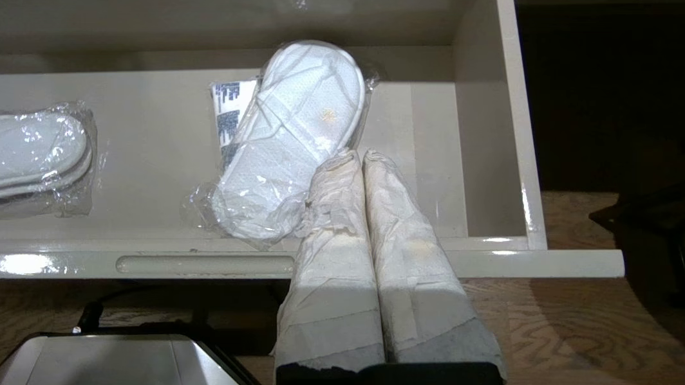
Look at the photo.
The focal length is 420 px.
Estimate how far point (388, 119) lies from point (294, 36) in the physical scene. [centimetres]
15.9 cm.
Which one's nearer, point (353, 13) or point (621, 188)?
Point (353, 13).
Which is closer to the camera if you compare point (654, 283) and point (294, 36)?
Point (294, 36).
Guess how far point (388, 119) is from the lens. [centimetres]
52.6 cm.
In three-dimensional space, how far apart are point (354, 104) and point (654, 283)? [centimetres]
78.7 cm.
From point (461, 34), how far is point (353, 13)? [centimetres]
13.2 cm.
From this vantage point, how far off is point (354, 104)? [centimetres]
47.2 cm.
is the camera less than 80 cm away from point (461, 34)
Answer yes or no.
Yes.
